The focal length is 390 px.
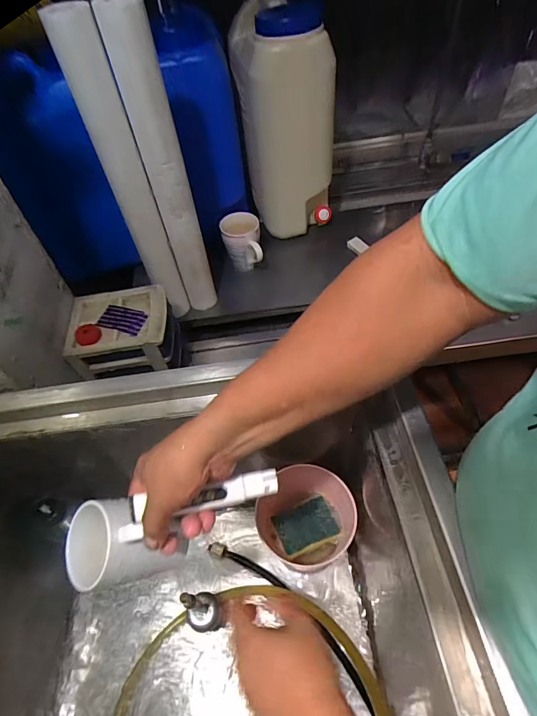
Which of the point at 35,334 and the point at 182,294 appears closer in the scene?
the point at 35,334

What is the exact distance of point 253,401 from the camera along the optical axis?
30.6cm

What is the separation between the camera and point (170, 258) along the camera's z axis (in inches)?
29.81

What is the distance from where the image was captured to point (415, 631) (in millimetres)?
623

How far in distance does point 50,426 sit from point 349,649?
47.0cm

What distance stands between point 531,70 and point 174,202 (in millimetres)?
1047

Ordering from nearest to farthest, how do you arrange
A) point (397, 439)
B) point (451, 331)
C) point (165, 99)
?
point (451, 331) < point (397, 439) < point (165, 99)

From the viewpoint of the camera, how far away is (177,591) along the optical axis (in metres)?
0.67

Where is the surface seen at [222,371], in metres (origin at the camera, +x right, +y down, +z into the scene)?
(-0.055, 0.017, 0.468)

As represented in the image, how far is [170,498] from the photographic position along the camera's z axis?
31.9 cm

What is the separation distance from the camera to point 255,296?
893mm

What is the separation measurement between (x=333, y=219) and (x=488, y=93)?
0.57 m

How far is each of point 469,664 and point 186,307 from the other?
0.74 metres

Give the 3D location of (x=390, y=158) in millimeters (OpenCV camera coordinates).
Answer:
(352, -574, 1164)

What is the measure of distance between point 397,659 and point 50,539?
0.60m

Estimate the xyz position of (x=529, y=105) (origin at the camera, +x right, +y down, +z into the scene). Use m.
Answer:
(0.731, -0.708, 1.141)

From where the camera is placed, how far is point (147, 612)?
0.65m

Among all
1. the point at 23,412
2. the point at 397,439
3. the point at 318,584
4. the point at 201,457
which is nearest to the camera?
the point at 201,457

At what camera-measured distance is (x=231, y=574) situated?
2.258 ft

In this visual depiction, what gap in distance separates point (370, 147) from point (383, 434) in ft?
3.29

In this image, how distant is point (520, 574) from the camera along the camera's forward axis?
24.7 centimetres

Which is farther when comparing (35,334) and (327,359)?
(35,334)

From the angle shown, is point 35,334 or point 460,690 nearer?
point 460,690
